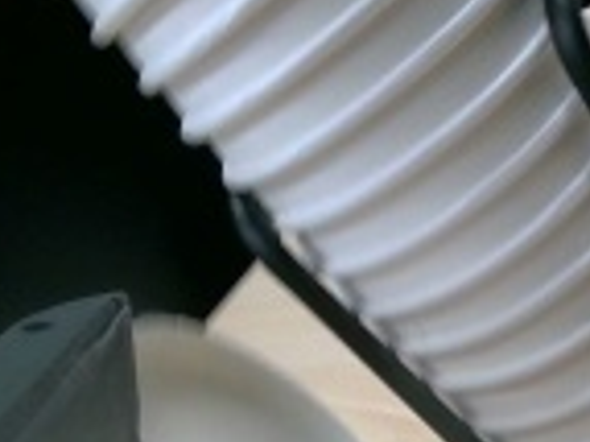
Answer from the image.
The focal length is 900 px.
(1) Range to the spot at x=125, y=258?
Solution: About 1.397 m.
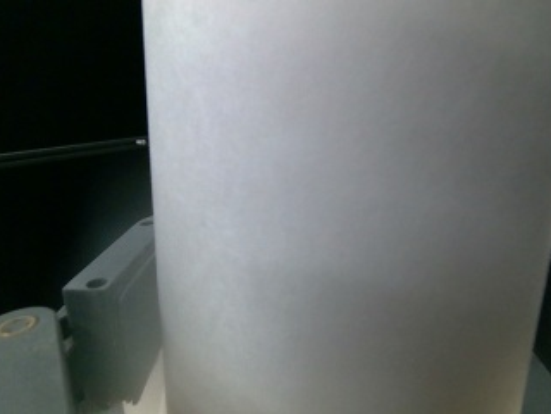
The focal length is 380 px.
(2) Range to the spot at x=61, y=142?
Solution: About 1.167 m.
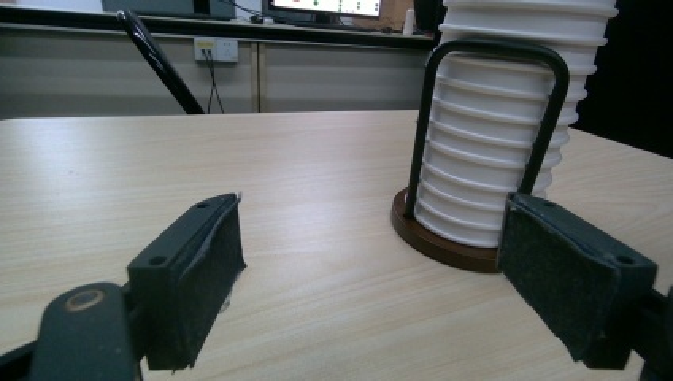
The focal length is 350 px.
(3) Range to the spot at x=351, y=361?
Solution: About 0.151 m.
